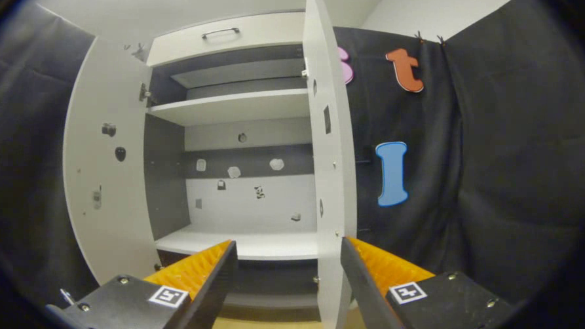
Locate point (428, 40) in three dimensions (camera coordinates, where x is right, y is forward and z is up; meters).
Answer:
(0.850, 0.871, 0.841)

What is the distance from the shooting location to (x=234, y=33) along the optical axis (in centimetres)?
49.4

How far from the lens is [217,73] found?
64.8cm

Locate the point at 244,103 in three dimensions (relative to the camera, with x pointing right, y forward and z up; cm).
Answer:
(-13.3, 55.4, 19.1)

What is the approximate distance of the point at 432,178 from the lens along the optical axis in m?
0.865

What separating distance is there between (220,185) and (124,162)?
1.371 ft

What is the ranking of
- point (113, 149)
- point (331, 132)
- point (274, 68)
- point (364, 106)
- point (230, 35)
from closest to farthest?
point (331, 132) → point (113, 149) → point (230, 35) → point (274, 68) → point (364, 106)

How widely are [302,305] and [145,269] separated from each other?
487 millimetres

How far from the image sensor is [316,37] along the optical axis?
27.8 cm

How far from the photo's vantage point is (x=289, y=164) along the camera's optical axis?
30.96 inches

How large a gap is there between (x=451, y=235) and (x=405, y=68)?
1.069 meters

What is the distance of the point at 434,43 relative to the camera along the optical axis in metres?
0.863

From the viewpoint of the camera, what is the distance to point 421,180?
879mm

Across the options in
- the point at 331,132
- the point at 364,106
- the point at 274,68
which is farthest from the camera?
the point at 364,106

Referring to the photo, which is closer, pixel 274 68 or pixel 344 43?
pixel 274 68

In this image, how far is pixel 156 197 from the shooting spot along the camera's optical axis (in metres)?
0.545

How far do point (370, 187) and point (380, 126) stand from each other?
1.009ft

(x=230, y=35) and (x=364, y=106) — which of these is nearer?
(x=230, y=35)

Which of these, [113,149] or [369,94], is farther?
[369,94]

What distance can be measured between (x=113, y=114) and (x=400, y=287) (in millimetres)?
577

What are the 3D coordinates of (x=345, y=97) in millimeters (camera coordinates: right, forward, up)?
(61, 225, 87)

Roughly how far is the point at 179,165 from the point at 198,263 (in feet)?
2.335

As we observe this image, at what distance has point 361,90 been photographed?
85.5 cm
